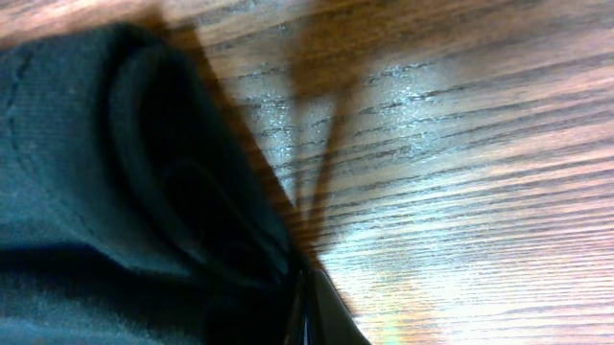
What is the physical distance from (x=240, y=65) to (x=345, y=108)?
2.1 centimetres

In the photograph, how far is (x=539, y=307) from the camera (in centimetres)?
11.4

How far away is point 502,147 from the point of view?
6.4 cm

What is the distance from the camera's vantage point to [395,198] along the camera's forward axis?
0.257 feet

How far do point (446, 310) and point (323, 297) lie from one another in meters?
0.078

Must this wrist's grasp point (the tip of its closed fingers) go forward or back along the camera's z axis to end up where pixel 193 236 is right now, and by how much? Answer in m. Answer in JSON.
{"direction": "back", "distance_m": 0.023}

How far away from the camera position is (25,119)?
5.3cm

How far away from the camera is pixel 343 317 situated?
0.063m

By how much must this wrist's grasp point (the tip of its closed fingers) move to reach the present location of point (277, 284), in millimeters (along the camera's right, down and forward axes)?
(-8, 0, 1)

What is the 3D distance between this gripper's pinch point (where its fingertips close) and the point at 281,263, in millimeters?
10

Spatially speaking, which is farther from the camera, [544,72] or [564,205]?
[564,205]

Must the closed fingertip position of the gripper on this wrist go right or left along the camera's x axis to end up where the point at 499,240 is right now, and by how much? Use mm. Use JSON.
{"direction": "right", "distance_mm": 55}

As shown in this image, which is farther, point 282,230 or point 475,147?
point 282,230

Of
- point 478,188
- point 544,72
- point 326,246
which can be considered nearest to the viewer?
point 544,72

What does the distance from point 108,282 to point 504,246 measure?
111 millimetres

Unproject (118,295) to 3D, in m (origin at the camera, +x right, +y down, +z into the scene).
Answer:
(-0.050, 0.034, 0.084)

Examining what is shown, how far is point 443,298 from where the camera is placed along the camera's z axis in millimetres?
116

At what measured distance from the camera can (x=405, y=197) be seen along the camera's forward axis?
7.8cm

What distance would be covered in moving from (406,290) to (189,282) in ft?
0.252

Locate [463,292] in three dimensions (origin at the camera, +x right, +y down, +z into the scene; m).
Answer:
(0.057, 0.044, 0.111)

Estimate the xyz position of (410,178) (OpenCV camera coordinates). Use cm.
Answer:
(2.5, 0.2, 7.3)

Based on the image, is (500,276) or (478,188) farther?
(500,276)

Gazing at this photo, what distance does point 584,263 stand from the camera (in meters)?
0.091

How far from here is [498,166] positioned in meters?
0.068

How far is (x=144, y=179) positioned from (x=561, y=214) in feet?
0.320

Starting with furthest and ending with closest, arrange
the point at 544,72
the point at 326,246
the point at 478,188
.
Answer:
the point at 326,246, the point at 478,188, the point at 544,72

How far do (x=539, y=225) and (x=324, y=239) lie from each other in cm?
5.8
